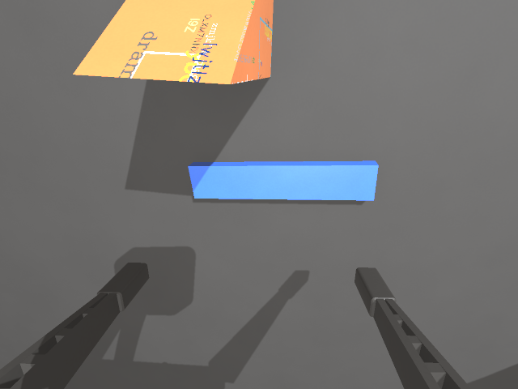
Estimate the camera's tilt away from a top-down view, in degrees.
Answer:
28°
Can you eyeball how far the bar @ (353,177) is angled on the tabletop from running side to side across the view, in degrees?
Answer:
4°
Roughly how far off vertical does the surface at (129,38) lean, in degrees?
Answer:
37°
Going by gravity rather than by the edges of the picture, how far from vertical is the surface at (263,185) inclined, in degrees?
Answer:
90°
